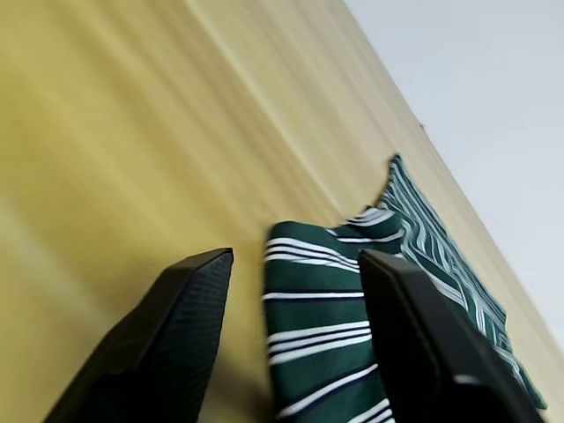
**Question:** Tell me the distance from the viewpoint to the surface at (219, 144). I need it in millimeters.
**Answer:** 139 mm

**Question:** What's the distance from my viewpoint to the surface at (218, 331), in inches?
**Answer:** 3.6 in

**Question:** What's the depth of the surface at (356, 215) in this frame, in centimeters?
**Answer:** 21.7 cm

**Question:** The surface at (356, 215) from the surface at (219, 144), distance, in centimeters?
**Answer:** 12.5 cm

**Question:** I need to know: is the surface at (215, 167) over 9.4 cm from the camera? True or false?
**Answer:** True

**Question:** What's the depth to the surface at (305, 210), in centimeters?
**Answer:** 17.1 cm

